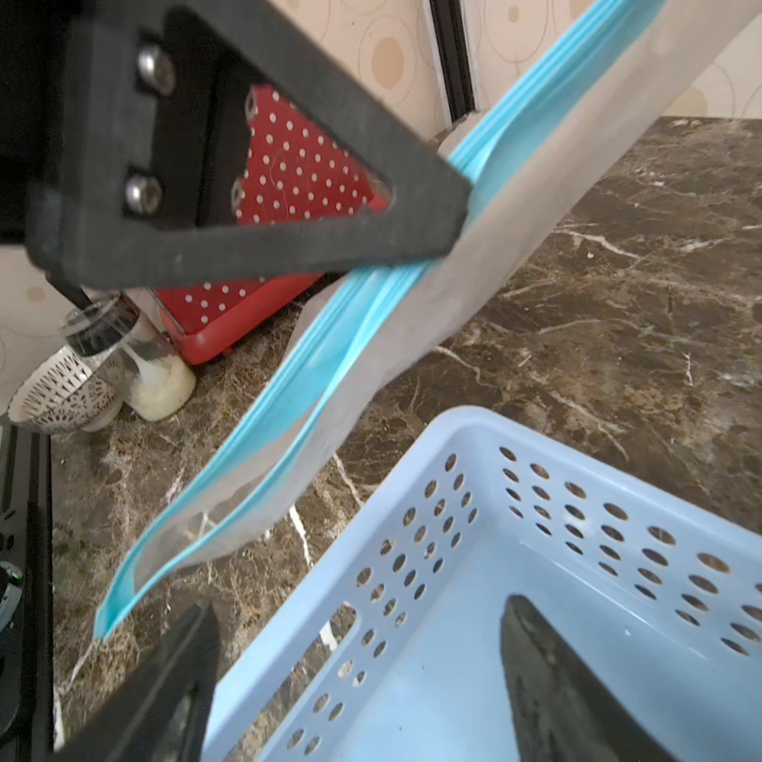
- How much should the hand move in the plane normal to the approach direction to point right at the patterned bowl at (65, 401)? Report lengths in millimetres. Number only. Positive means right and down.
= [-269, 102]
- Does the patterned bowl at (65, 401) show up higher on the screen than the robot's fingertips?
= yes
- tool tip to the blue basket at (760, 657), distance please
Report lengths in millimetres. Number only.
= 154
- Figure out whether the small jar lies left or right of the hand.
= left
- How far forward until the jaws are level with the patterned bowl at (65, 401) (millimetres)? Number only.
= 273
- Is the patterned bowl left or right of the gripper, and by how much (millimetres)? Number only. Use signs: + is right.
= -269
